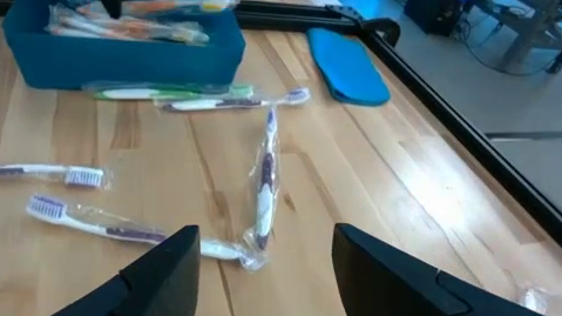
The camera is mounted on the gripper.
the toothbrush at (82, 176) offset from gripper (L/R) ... 14.7cm left
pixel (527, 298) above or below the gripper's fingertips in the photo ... below
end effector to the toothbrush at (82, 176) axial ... 21.7cm
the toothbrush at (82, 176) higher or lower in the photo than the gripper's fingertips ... higher
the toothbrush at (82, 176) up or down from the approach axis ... down
